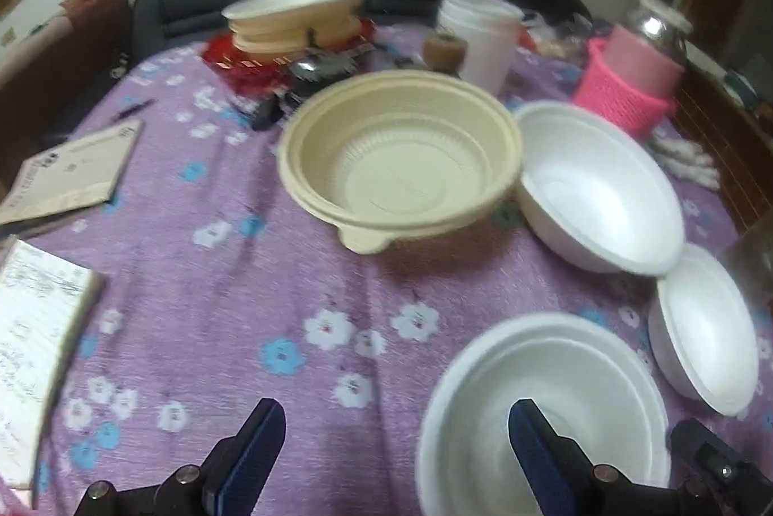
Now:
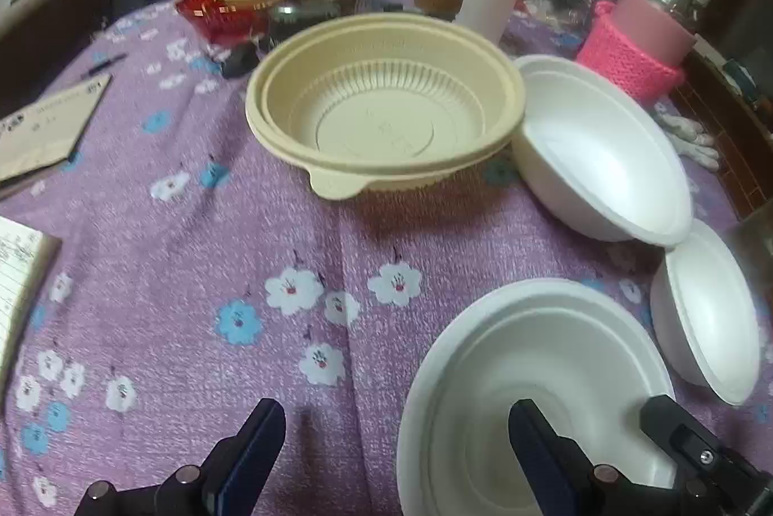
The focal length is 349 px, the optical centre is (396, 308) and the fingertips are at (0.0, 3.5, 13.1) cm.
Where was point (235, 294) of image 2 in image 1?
[277, 332]
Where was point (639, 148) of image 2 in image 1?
[635, 182]
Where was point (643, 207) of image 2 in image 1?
[637, 240]
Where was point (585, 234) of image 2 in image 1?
[584, 268]
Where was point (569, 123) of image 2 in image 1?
[569, 163]
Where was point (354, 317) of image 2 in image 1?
[380, 351]
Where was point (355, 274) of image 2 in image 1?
[380, 313]
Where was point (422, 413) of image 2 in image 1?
[437, 430]
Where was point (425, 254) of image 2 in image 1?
[441, 295]
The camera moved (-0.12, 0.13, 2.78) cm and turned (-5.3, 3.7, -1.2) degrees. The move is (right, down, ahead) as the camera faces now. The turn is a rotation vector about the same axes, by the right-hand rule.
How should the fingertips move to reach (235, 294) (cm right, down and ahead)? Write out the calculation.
Match in image 1: (277, 332)
Lens distortion: too large to triangulate
Depth ≈ 15.1 cm
Right of the camera ≈ -7.6 cm
Down from the camera ≈ -0.7 cm
Offset = (right, down, depth) - fingertips = (-7.6, -0.7, 15.1) - (0.0, 3.5, 13.1) = (-7.6, -4.2, 2.0) cm
Would the fingertips close on that exact spot? no
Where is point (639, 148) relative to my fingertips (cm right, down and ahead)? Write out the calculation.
Match in image 1: (635, 182)
Lens distortion: too large to triangulate
Depth ≈ 19.5 cm
Right of the camera ≈ 18.4 cm
Down from the camera ≈ -12.1 cm
Offset = (right, down, depth) - fingertips = (18.4, -12.1, 19.5) - (0.0, 3.5, 13.1) = (18.4, -15.6, 6.4) cm
Would the fingertips close on that exact spot? no
